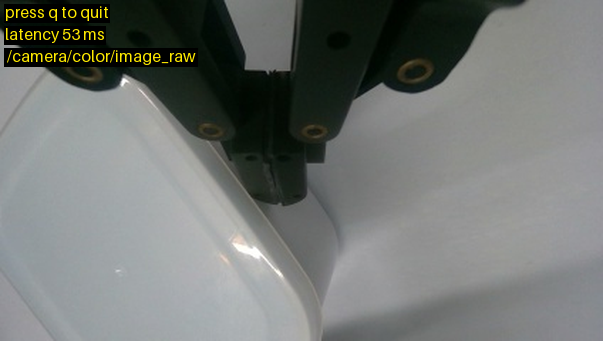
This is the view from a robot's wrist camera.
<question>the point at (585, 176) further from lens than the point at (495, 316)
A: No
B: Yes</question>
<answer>A</answer>
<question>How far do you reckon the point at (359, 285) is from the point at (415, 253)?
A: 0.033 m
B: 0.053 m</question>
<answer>A</answer>
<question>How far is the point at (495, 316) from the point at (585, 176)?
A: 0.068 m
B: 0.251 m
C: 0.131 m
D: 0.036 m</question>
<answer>A</answer>
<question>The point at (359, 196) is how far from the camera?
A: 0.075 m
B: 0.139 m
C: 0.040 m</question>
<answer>B</answer>
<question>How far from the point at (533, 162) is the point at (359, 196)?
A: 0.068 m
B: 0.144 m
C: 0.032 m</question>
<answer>A</answer>
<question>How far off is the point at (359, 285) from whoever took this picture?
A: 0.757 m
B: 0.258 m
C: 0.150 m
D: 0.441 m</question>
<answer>C</answer>
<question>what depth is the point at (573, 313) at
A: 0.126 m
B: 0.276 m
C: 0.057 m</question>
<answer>A</answer>
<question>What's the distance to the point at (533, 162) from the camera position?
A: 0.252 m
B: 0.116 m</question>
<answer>B</answer>
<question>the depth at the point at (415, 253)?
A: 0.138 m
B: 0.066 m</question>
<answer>A</answer>
